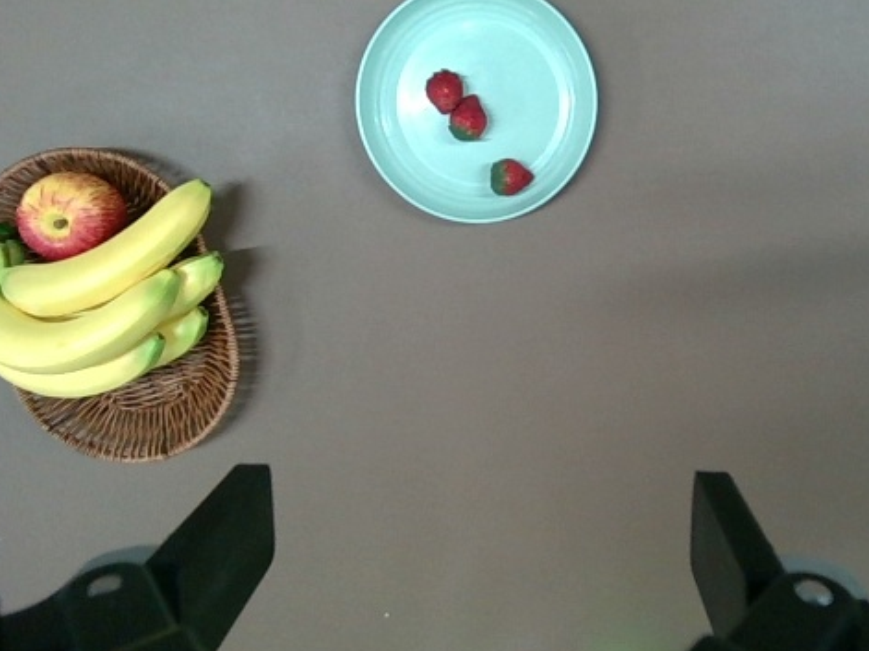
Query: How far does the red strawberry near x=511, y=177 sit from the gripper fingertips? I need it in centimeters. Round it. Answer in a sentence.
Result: Right now, the red strawberry near x=511, y=177 is 44 centimeters from the gripper tips.
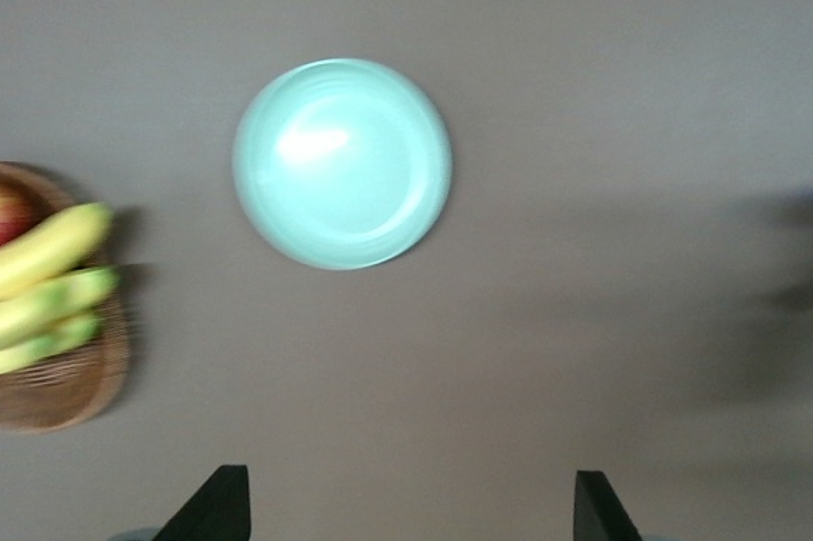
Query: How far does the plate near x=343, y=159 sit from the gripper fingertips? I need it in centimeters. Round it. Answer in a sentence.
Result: Right now, the plate near x=343, y=159 is 44 centimeters from the gripper tips.
